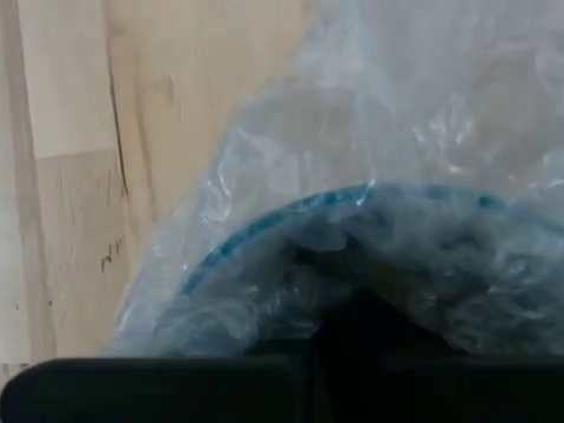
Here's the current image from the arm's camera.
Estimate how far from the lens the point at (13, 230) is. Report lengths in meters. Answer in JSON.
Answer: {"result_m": 0.160}
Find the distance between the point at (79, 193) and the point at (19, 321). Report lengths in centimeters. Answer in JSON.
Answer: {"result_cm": 6.5}
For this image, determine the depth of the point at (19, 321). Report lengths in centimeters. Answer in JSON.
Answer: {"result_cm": 16.5}
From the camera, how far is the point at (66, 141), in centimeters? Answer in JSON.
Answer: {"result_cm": 15.2}
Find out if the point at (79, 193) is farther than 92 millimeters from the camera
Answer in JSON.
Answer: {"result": true}
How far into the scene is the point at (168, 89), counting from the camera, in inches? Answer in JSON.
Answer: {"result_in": 5.7}
